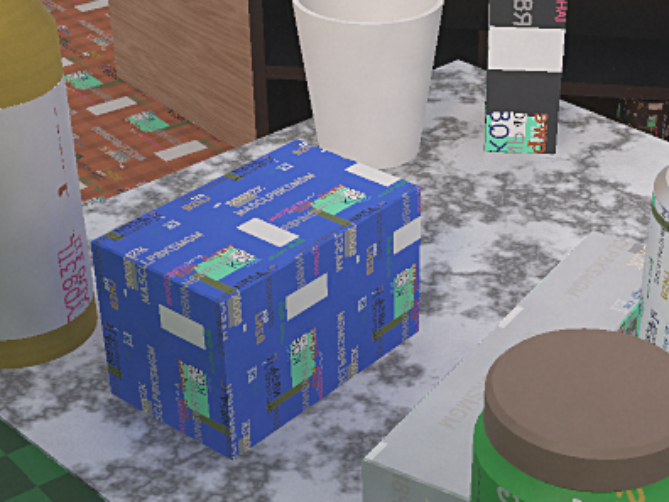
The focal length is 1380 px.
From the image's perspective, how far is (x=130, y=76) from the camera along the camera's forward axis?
103.61 inches

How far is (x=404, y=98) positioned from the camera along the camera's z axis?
0.738 meters

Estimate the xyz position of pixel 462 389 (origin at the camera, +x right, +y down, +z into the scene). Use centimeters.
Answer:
(4.8, 5.2, 52.0)

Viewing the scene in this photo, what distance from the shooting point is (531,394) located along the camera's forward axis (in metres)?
0.376

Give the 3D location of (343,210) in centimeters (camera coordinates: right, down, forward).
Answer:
(0.4, -1.6, 56.6)

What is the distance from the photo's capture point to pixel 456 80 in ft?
2.830

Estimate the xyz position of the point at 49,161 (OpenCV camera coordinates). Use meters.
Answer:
(-0.113, -0.035, 0.571)

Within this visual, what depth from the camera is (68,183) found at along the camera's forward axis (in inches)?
23.06

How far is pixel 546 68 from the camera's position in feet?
2.451

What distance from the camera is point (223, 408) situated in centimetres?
53.4

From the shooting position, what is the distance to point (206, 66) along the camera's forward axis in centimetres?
239.2

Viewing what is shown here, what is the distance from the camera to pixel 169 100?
2.540 metres
